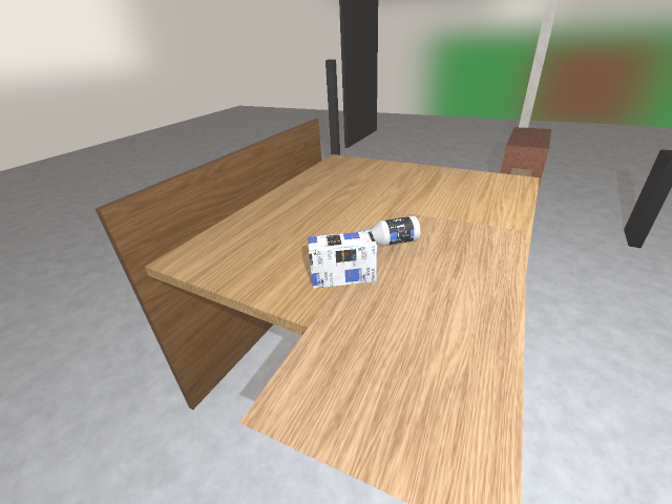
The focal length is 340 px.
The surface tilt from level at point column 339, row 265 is 90 deg.
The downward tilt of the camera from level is 33 deg.
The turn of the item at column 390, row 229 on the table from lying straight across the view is 13 deg.
